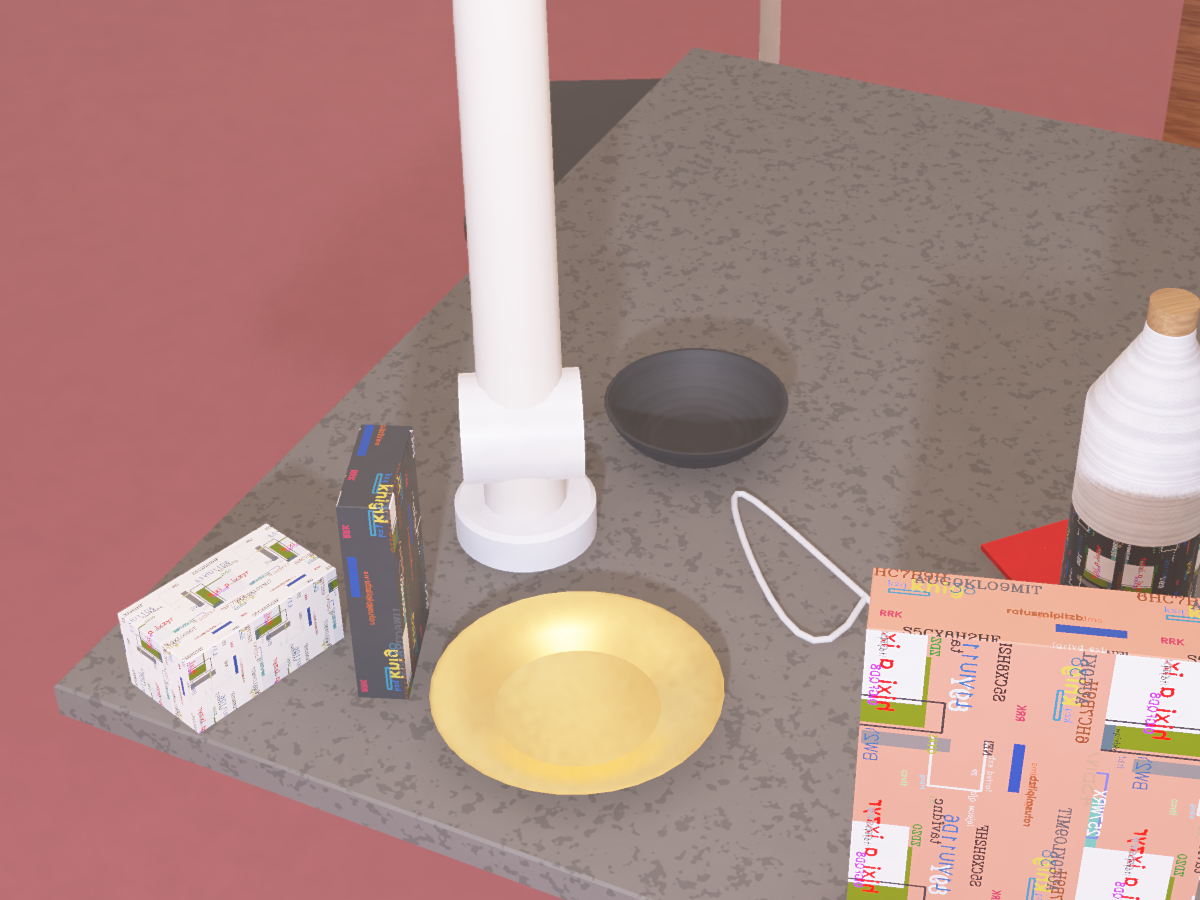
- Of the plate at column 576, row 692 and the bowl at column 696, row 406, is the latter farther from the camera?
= yes
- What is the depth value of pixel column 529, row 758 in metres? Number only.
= 1.42
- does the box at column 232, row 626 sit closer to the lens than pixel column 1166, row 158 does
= yes
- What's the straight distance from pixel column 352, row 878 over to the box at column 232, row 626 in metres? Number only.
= 1.05
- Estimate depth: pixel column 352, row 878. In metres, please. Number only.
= 2.42
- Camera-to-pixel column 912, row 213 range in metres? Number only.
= 1.98
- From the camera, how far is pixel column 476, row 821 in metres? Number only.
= 1.38
